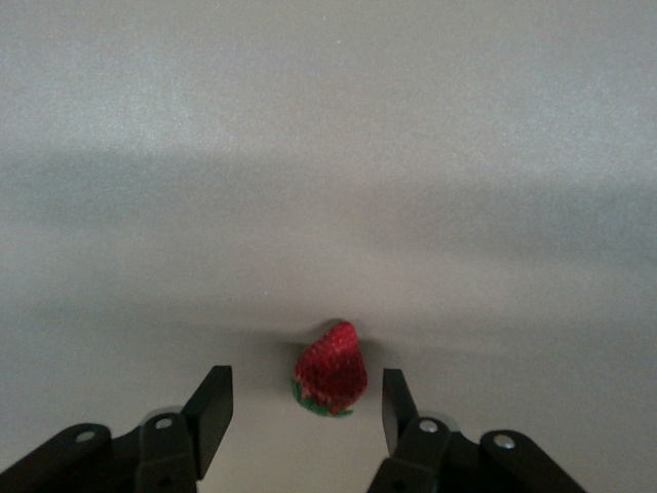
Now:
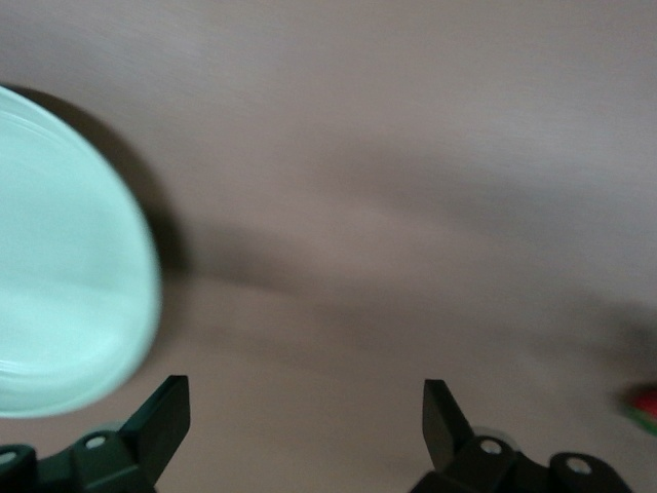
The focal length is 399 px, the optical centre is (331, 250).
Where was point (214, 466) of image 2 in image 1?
out of view
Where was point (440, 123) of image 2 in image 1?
out of view
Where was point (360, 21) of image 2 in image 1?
out of view
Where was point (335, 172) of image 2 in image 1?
out of view
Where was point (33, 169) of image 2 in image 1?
out of view
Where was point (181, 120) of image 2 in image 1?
out of view
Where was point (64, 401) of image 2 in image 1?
out of view
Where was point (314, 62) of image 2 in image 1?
out of view
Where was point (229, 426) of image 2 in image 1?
out of view
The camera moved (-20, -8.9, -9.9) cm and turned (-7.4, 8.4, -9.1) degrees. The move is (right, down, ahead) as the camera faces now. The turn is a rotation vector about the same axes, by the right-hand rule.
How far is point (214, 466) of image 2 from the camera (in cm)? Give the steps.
Same point in image 1: out of view, so can't triangulate
Estimated depth: about 29.3 cm
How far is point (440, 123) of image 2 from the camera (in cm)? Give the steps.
Same point in image 1: out of view, so can't triangulate
Estimated depth: about 21.7 cm
